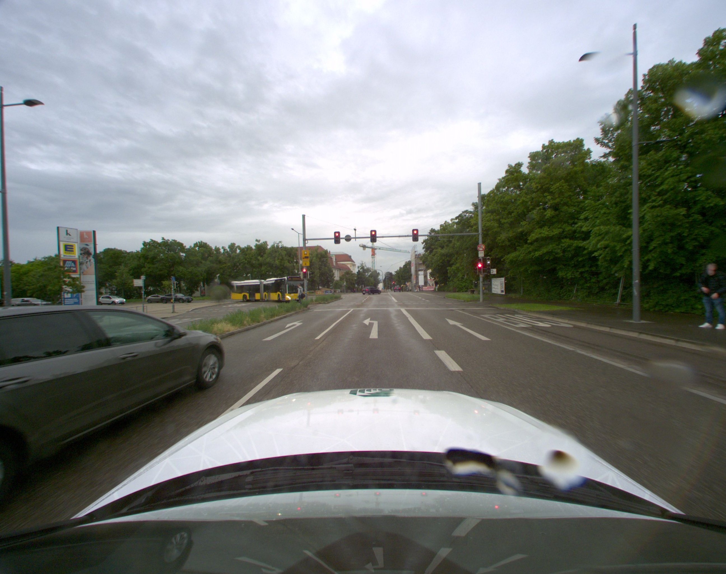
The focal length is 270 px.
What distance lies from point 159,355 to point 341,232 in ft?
67.3

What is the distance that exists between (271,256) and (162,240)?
2242 cm

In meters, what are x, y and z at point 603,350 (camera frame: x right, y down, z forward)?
(5.53, 1.51, 6.39)

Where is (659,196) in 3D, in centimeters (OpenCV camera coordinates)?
(1202, -362, 1120)

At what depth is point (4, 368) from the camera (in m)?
2.04

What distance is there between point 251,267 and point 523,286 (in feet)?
206

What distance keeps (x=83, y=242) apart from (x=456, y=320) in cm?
4579

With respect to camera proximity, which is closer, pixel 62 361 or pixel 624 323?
pixel 62 361

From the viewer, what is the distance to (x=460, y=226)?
106ft

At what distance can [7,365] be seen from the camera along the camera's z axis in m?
2.24

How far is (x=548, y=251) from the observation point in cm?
1810

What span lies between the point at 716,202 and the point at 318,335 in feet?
47.1

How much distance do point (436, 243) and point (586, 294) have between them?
40772 millimetres

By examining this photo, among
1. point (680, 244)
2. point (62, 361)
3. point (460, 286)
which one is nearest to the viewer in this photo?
point (62, 361)

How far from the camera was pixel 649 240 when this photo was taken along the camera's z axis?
11.5m

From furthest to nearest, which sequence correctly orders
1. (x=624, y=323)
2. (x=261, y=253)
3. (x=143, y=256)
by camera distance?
1. (x=261, y=253)
2. (x=143, y=256)
3. (x=624, y=323)

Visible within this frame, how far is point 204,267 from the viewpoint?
66.4 m

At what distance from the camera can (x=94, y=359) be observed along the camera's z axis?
2605 millimetres

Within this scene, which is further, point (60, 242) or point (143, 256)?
point (143, 256)

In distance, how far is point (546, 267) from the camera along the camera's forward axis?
67.4 feet

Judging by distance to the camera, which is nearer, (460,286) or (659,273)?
(659,273)

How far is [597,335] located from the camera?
26.9 feet

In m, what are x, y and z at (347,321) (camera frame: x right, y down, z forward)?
(-0.87, 1.51, 11.64)
